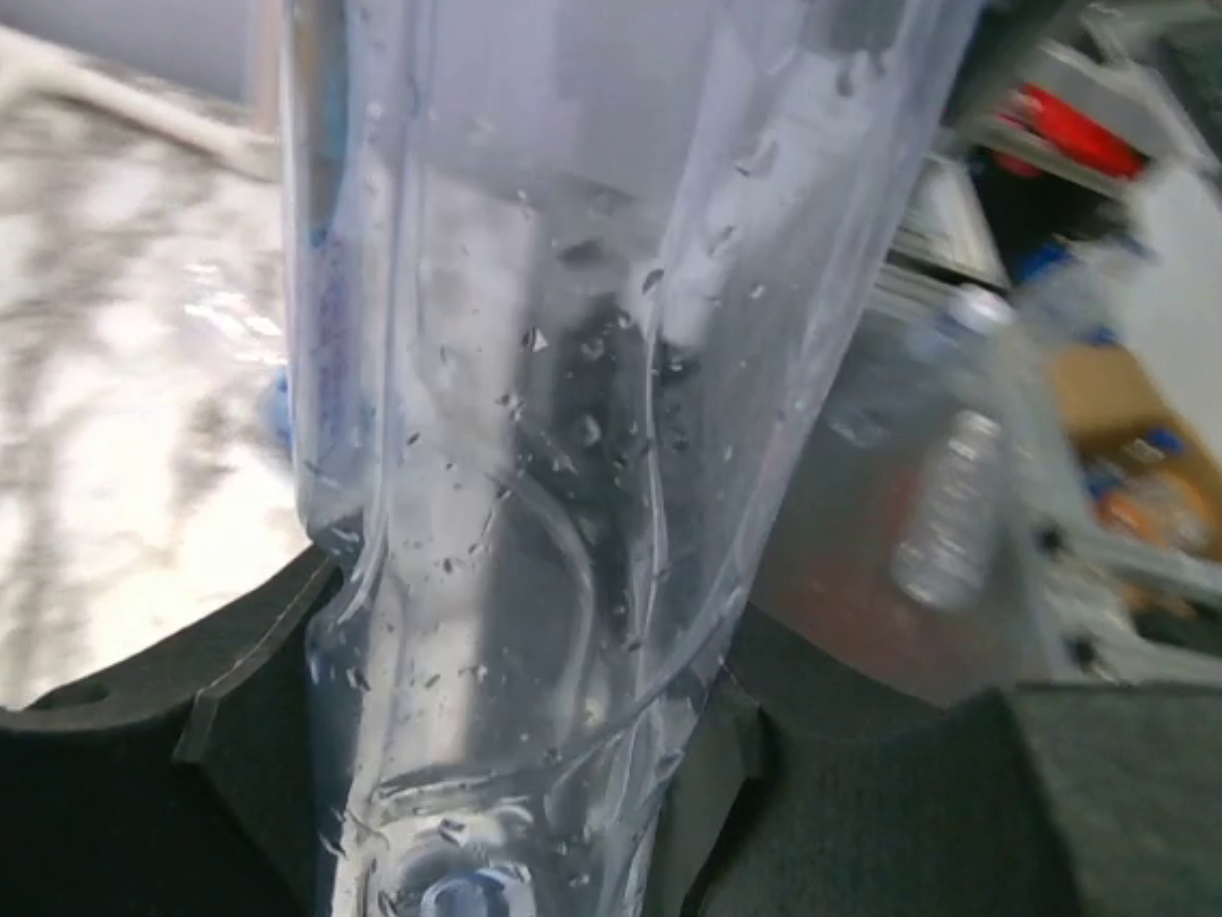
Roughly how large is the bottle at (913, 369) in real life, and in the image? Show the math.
Real span: about 18.2 cm
Endpoints: (837, 432), (1000, 299)
Apparent span = sqrt((1000 - 837)^2 + (432 - 299)^2) = 210 px
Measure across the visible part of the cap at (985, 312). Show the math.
Real span: about 4.4 cm
Endpoints: (952, 296), (1006, 323)
Apparent span = sqrt((1006 - 952)^2 + (323 - 296)^2) = 60 px
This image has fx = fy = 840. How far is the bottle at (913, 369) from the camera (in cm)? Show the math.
Depth = focal length * real span / apparent span = 840 * 18.2 / 210 = 72.8 cm
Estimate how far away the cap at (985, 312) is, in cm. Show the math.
Depth = focal length * real span / apparent span = 840 * 4.4 / 60 = 61.6 cm
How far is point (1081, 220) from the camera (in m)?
1.264
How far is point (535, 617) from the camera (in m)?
0.094
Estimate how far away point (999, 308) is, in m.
0.640
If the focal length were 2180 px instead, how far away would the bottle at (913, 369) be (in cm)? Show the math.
Depth = focal length * real span / apparent span = 2180 * 18.2 / 210 = 188.9 cm
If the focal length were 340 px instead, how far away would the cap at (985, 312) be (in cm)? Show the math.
Depth = focal length * real span / apparent span = 340 * 4.4 / 60 = 24.9 cm
